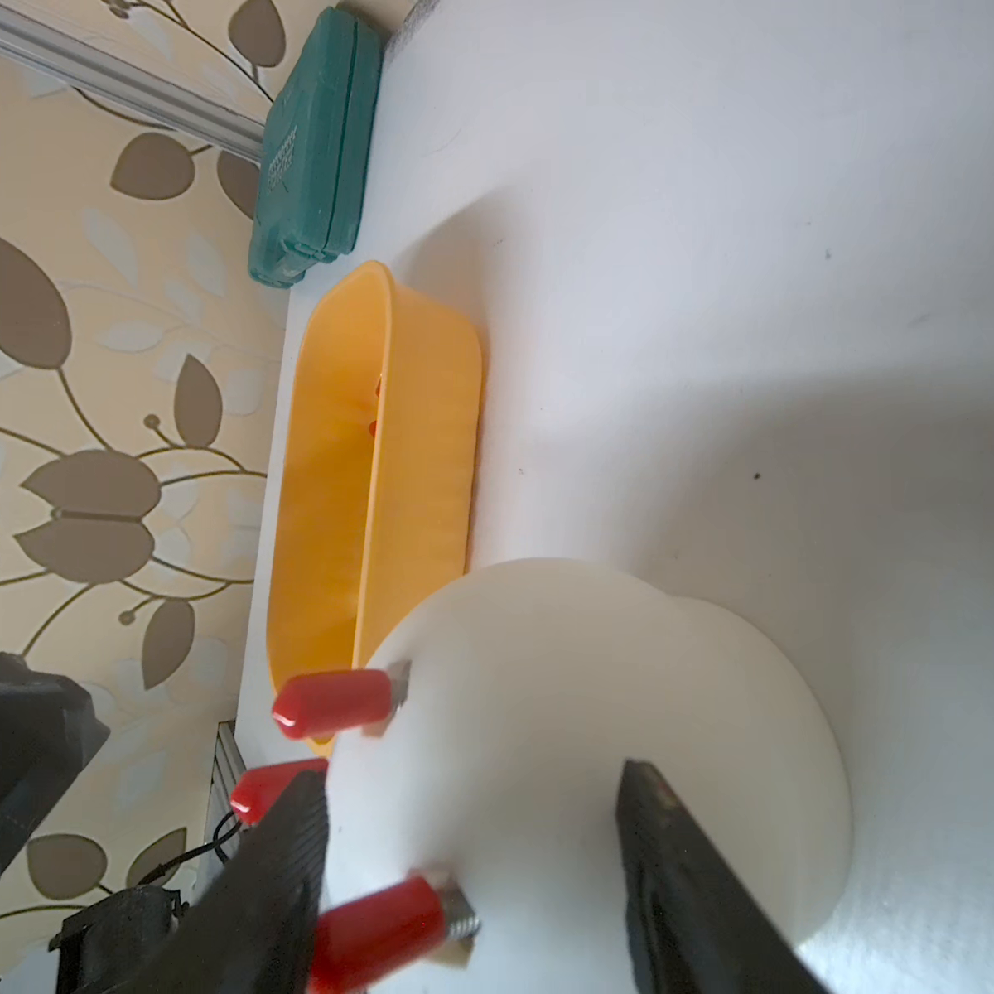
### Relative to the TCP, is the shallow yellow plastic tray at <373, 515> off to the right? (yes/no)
no

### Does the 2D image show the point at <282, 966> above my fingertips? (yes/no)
no

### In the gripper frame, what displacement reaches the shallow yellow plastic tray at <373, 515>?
left 4.6 cm, then down 4.2 cm, then forward 16.8 cm

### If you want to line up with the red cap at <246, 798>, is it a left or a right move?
left

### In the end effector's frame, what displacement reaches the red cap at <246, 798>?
left 5.1 cm, then down 2.9 cm, then forward 2.1 cm

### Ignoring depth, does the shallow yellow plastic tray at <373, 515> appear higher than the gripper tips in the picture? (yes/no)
yes

